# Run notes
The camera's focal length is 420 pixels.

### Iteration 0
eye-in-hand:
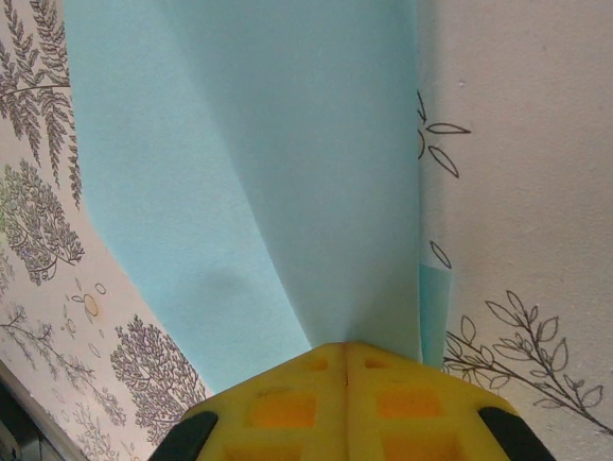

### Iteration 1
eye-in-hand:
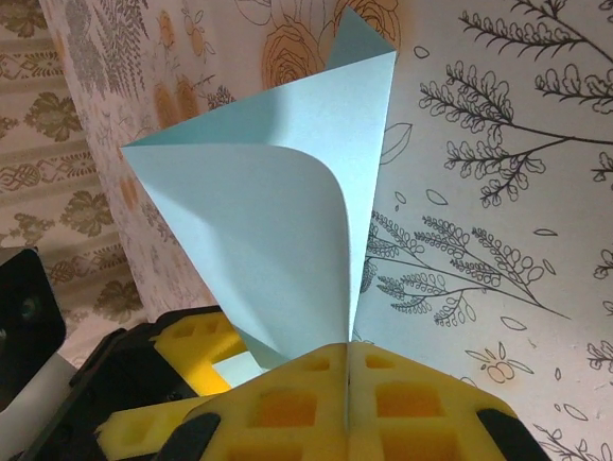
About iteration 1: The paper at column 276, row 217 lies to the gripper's left.
